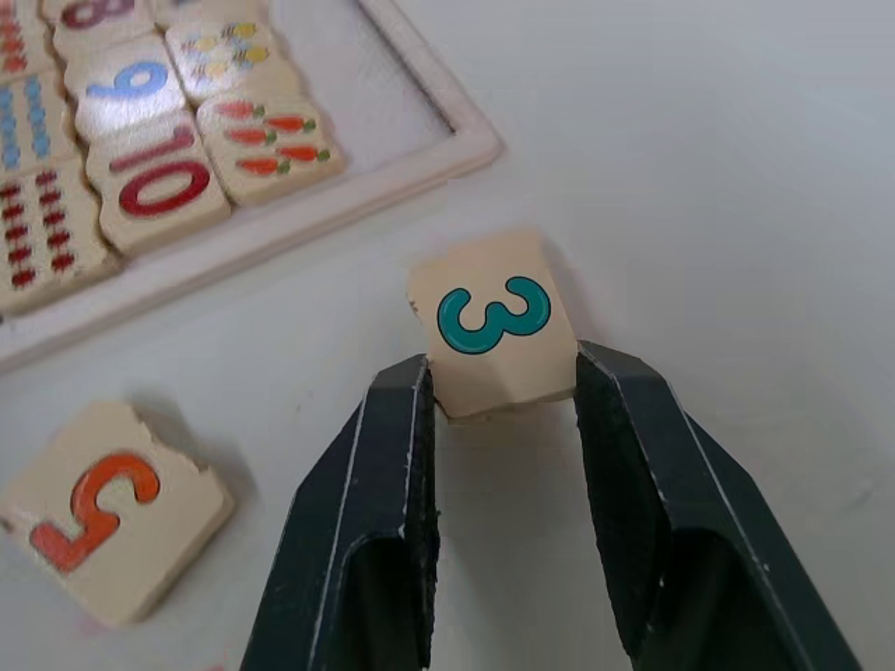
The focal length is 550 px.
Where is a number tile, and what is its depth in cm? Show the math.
Location: (126, 84)
Edge pixels: (77, 103), (173, 67)
Span in the image = sqrt((173 - 77)^2 + (103 - 67)^2) = 103 px
Actual span: about 2.6 cm
Depth = focal length * actual span / span in the image = 550 * 2.6 / 103 = 13.9 cm
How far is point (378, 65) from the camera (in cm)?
14.7
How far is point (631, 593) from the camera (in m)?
0.07
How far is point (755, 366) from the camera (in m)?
0.10
